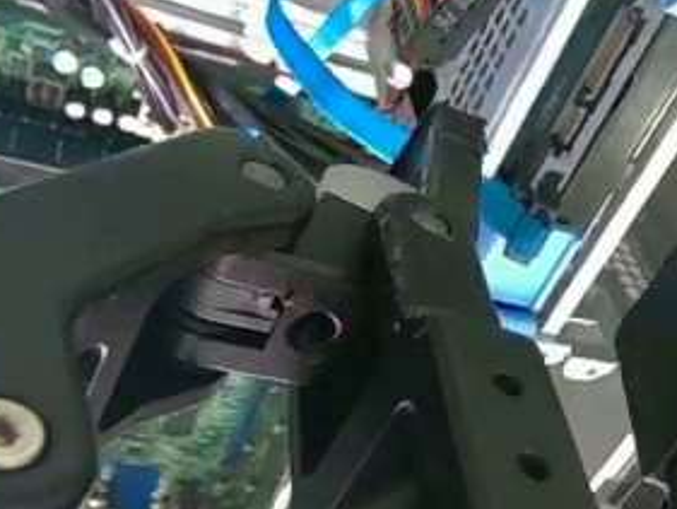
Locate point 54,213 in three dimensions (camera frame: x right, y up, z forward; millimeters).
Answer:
(-26, 4, 94)

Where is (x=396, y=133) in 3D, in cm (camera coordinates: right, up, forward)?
(1.2, 2.4, 19.2)

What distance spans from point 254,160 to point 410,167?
0.04 m

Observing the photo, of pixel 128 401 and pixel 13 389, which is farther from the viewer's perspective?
pixel 128 401

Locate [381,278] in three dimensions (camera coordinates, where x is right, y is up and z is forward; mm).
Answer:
(5, -3, 112)

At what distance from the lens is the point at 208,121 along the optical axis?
318mm

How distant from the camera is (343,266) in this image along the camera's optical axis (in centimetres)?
11.8

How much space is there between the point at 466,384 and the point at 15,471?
0.04 meters

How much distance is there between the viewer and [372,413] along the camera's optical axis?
10.5cm

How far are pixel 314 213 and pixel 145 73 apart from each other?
0.19 metres

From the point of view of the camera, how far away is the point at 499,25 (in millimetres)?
256

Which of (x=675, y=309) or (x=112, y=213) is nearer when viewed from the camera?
(x=112, y=213)

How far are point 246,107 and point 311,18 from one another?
72mm

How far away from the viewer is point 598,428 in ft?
1.00

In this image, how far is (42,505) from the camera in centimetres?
6.8

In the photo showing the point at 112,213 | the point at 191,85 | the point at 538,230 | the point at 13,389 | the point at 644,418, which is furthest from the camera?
the point at 191,85

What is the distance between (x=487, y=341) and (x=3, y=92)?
1.001 feet

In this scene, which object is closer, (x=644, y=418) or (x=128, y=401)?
(x=128, y=401)

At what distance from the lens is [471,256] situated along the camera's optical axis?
116 mm

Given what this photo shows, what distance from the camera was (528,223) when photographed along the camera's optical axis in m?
0.18

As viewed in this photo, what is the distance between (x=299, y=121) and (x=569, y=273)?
113 mm

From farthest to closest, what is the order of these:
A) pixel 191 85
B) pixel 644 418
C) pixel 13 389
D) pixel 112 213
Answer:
pixel 191 85, pixel 644 418, pixel 112 213, pixel 13 389

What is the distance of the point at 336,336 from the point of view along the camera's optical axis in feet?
0.39
